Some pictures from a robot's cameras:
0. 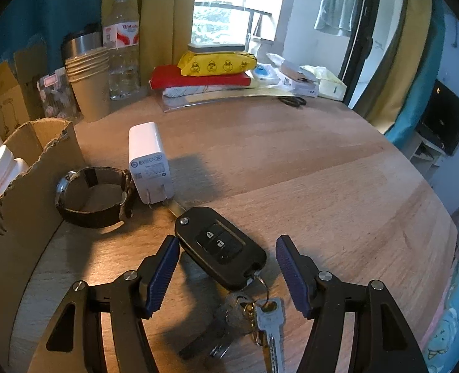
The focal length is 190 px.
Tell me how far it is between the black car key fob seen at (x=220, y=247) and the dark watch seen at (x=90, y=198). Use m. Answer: about 0.132 meters
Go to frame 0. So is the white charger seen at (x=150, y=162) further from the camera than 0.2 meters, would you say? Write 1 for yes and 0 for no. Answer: 0
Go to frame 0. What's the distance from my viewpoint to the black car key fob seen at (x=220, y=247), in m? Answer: about 0.114 meters
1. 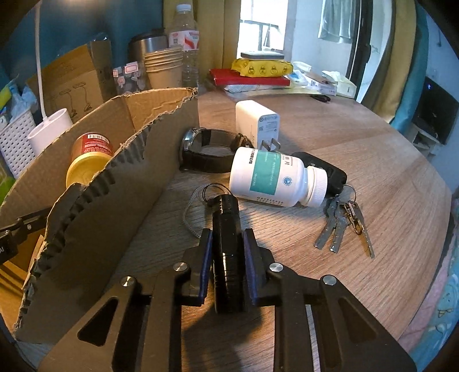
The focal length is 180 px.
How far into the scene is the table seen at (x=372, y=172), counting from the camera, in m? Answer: about 0.184 meters
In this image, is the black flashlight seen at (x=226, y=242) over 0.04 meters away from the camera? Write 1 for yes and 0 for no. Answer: 1
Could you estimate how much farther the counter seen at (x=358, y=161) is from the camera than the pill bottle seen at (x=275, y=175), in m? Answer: about 0.075 meters
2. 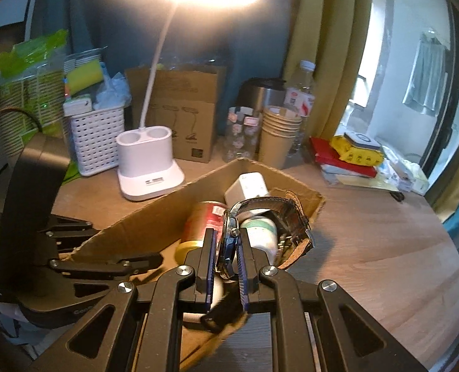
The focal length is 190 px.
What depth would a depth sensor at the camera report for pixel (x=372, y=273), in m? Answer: about 0.201 meters
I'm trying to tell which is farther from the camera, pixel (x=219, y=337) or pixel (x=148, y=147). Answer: pixel (x=148, y=147)
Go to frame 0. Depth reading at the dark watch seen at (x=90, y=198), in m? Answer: about 0.146 meters
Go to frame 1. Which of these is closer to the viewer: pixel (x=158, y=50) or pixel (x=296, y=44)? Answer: pixel (x=158, y=50)
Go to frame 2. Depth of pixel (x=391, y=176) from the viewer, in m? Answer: about 0.399 meters
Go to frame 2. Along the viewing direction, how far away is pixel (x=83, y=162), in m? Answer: about 0.259 meters
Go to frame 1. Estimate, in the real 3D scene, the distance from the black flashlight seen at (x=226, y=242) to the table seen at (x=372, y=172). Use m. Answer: about 0.225 meters
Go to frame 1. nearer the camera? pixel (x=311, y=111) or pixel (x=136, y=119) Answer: pixel (x=136, y=119)
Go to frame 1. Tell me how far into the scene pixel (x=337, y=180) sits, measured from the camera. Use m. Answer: about 0.147 meters
